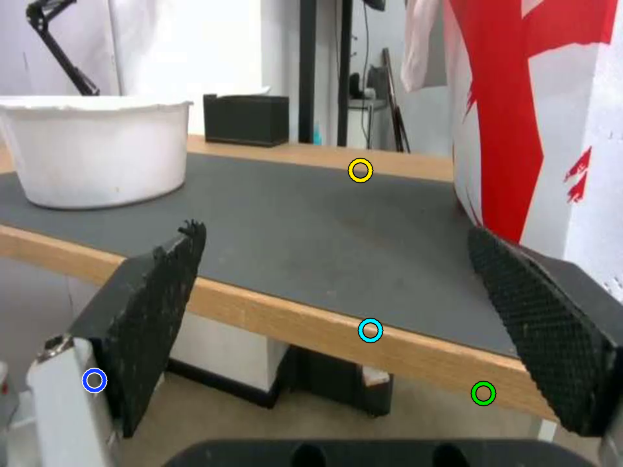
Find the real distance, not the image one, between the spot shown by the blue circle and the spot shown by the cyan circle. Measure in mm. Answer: 164 millimetres
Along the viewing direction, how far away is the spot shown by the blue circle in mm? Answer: 70 millimetres
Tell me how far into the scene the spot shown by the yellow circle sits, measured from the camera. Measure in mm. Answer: 586 millimetres
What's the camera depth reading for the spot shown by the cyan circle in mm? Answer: 208 millimetres
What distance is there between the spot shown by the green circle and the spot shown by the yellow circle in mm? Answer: 428 millimetres
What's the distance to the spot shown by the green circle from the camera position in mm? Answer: 191 millimetres
